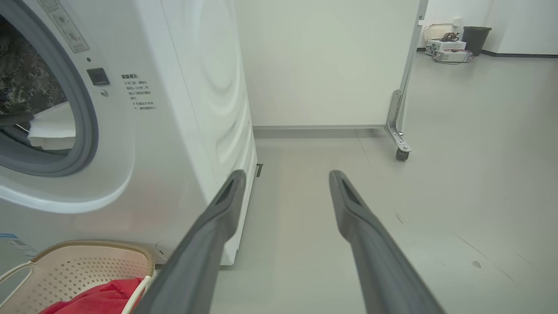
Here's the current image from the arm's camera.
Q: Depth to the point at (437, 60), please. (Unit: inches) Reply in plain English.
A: From the lens, the point at (437, 60) is about 93.9 inches away.
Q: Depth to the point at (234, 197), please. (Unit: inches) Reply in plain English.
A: From the lens, the point at (234, 197) is about 3.6 inches away.
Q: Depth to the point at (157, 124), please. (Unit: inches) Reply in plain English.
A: From the lens, the point at (157, 124) is about 10.9 inches away.
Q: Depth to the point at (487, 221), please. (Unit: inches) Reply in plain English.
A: From the lens, the point at (487, 221) is about 21.8 inches away.
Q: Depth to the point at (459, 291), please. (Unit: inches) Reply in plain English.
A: From the lens, the point at (459, 291) is about 16.8 inches away.
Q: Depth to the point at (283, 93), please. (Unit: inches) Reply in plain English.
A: From the lens, the point at (283, 93) is about 32.7 inches away.
